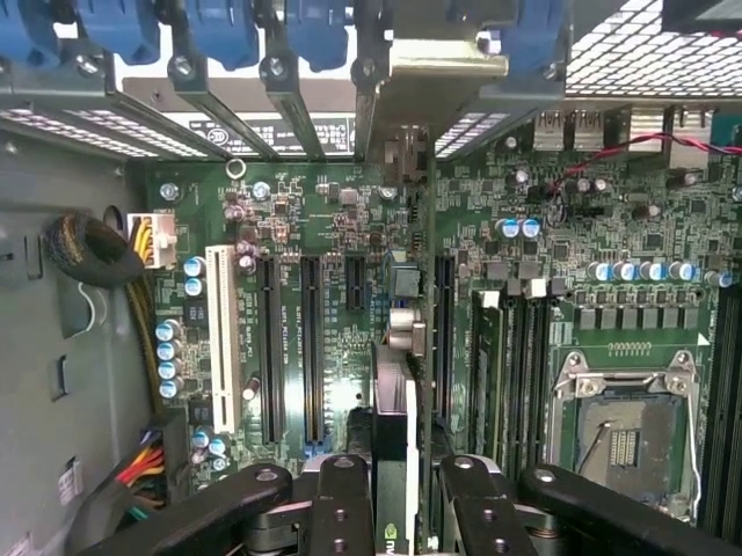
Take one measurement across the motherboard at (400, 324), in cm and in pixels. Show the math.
Real size: about 27.2 cm
Opposite edges: (158, 314), (713, 337)
Size in pixels = sqrt((713 - 158)^2 + (337 - 314)^2) = 555 px
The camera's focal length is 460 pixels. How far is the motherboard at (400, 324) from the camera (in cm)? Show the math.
Distance from the camera = focal length * real size / size in pixels = 460 * 27.2 / 555 = 22.5 cm
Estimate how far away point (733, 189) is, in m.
0.217
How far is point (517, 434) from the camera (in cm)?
22.5
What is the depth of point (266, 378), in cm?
21.7
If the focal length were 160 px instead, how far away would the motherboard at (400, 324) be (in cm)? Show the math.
Distance from the camera = focal length * real size / size in pixels = 160 * 27.2 / 555 = 7.8 cm
